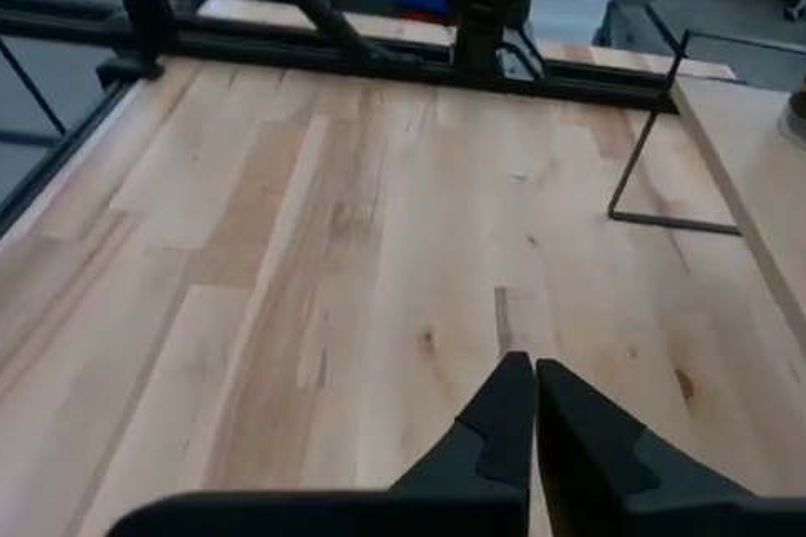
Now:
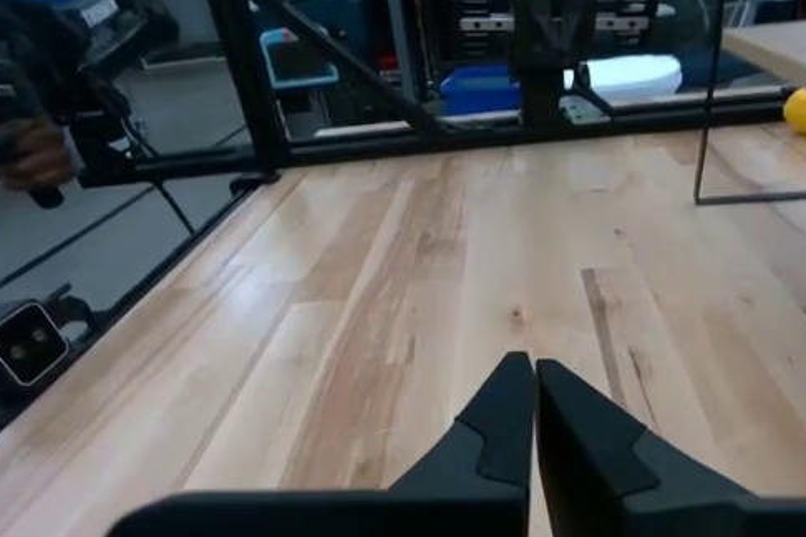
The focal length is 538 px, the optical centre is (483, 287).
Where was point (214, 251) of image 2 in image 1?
[87, 182]
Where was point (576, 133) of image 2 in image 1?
[506, 87]
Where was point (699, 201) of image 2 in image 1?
[611, 215]
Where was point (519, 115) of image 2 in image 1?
[451, 49]
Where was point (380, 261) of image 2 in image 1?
[289, 236]
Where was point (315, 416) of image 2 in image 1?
[224, 446]
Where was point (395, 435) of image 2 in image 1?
[306, 476]
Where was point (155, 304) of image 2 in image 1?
[15, 258]
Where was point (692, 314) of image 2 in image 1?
[585, 360]
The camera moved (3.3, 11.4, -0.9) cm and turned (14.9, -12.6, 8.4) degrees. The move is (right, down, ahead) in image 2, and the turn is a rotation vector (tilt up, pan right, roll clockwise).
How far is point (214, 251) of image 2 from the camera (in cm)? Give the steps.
Match in image 1: (87, 182)
Lens distortion: small
Corrected for the turn = (87, 182) rotated by (-14.9, 12.6, -8.4) degrees = (247, 371)
Disparity in y = 371 - 251 = 120 px
Pixels from centre = 371 - 287 = 84 px
Depth = (focal length * move down - pixels from centre * move ahead) / disparity = (538 * 11.4 - 84 * (-0.9)) / 120 = (6133.2 - (-75.6)) / 120 = 6208.8 / 120 = 51.7 cm
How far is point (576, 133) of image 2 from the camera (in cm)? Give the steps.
Match in image 1: (506, 87)
Lens distortion: small
Corrected for the turn = (506, 87) rotated by (-14.9, 12.6, -8.4) degrees = (604, 222)
Disparity in y = 222 - 133 = 89 px
Pixels from centre = 222 - 287 = -65 px
Depth = (focal length * move down - pixels from centre * move ahead) / disparity = (538 * 11.4 - (-65) * (-0.9)) / 89 = (6133.2 - 58.5) / 89 = 6074.7 / 89 = 68.3 cm
